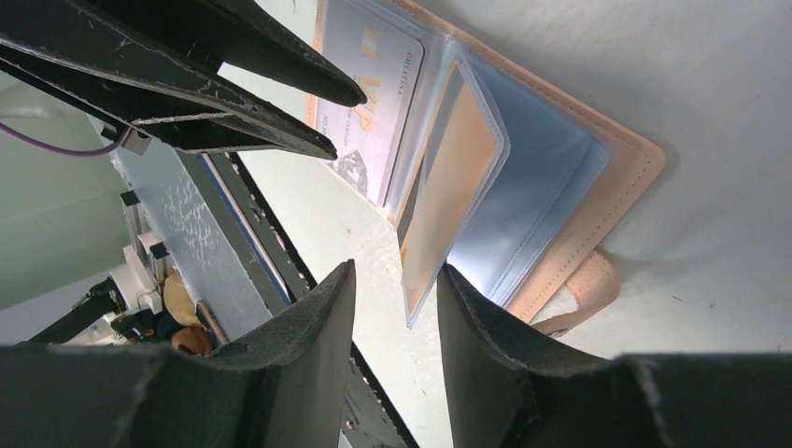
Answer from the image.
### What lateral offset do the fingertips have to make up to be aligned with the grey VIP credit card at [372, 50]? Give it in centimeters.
Left 1.0 centimetres

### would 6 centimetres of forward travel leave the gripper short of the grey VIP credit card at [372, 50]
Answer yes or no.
Yes

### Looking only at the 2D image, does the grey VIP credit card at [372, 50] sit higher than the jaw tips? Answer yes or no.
Yes

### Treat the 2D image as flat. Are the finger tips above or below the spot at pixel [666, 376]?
Above

